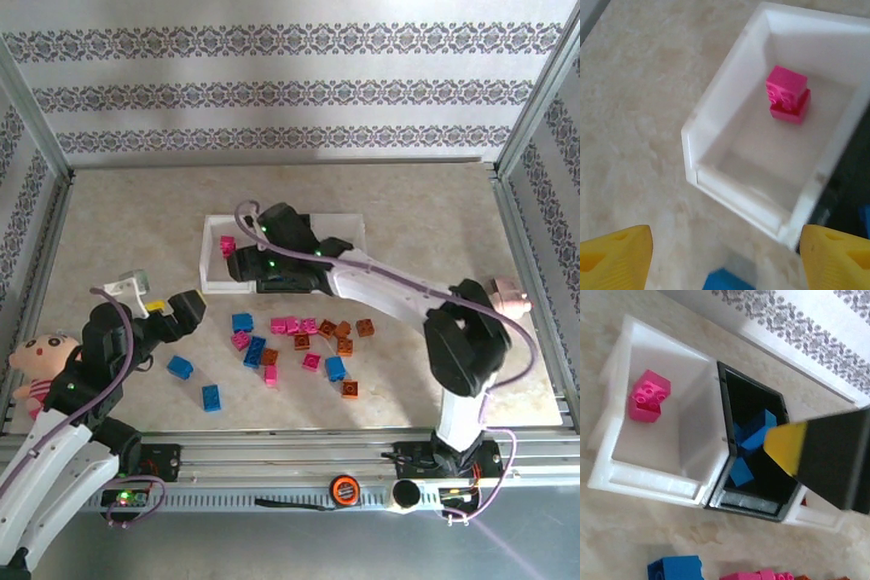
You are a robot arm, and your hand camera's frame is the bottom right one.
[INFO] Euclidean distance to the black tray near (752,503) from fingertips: 0.272 meters
